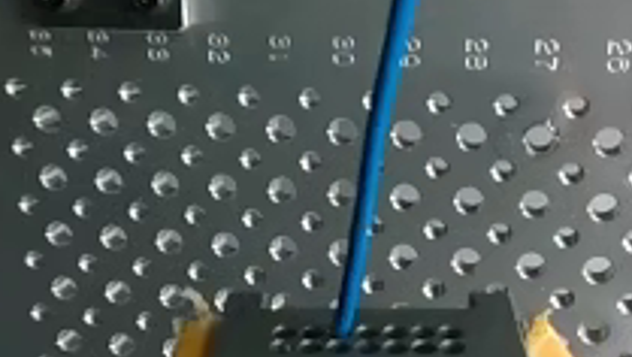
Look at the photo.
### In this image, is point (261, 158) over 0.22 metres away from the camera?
yep

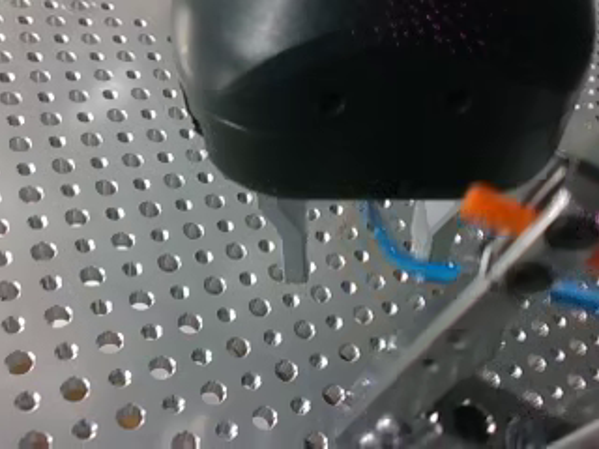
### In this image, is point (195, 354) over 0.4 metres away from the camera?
nope

